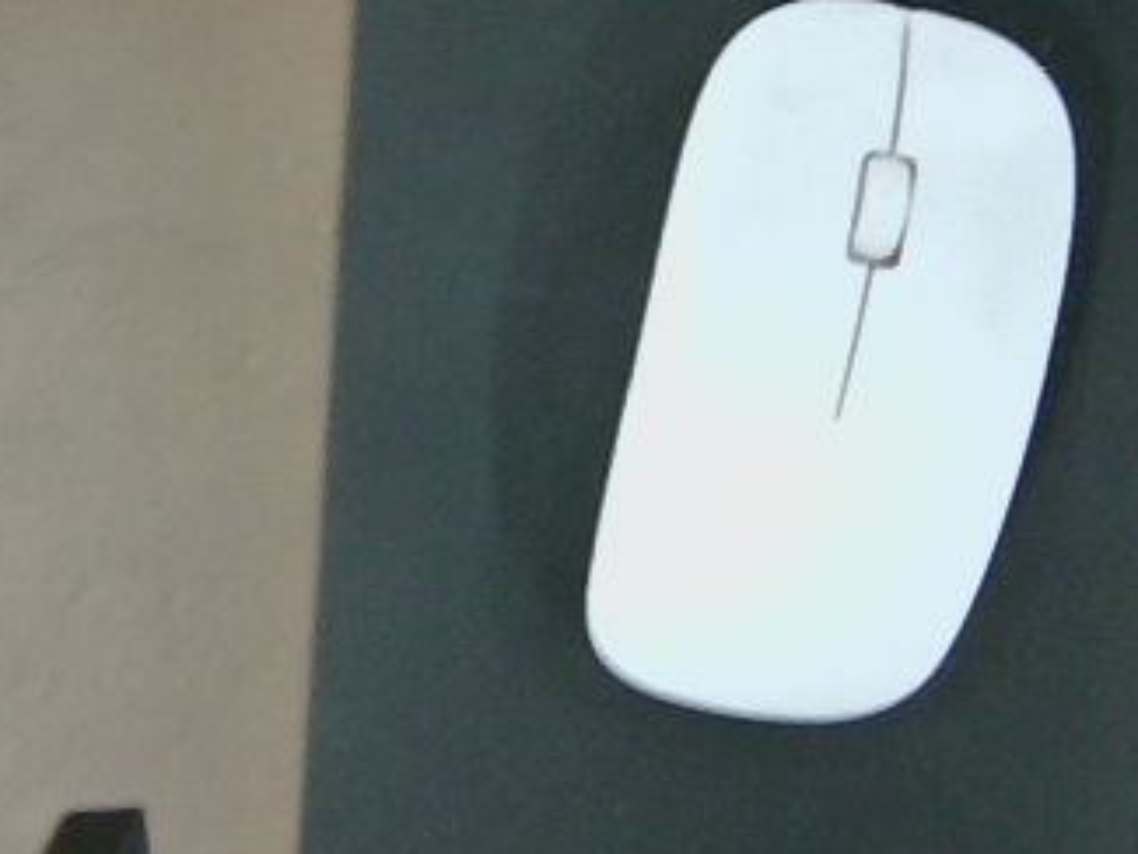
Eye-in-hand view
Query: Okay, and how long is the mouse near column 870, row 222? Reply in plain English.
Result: Best guess, 11.4cm.
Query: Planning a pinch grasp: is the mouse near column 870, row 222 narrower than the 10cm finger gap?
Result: yes
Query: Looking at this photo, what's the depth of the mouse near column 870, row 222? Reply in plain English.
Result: Approximately 23.9cm.
